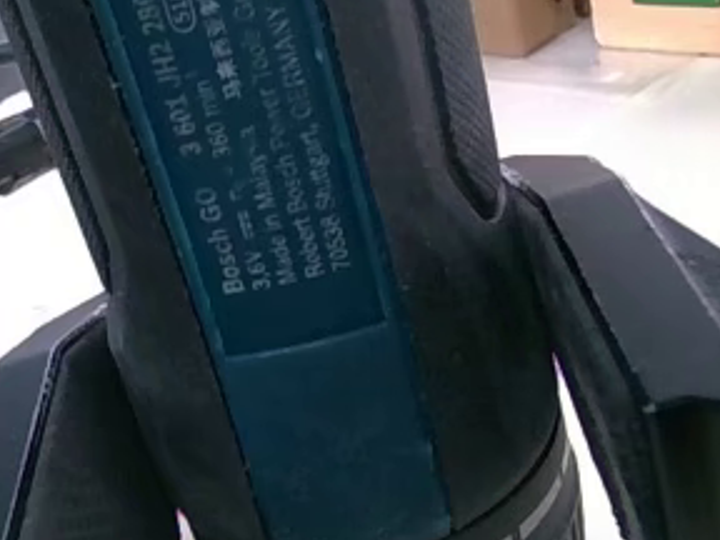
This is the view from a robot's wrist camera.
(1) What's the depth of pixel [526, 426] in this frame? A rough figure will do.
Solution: About 3 inches
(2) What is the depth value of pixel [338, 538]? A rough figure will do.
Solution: About 3 inches
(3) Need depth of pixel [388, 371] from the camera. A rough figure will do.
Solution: About 3 inches
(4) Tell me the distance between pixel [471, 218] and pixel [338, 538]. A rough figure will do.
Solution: About 1 inch
